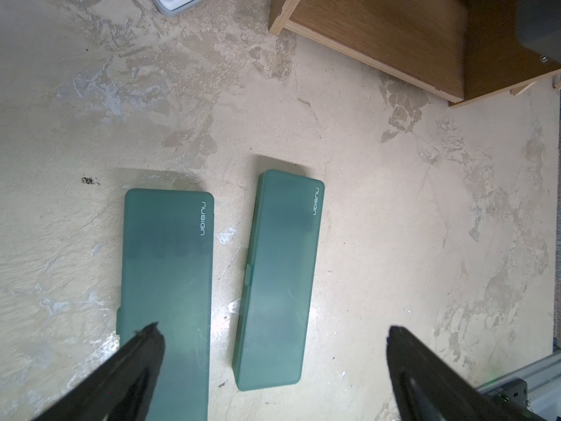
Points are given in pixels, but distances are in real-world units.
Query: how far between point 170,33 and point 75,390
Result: 24.7cm.
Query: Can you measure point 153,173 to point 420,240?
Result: 35.3cm.
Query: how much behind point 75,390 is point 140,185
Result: 14.0cm.
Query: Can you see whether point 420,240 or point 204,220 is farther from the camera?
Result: Point 420,240.
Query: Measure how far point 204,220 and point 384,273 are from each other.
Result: 24.4cm.
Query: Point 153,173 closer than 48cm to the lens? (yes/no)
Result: Yes.
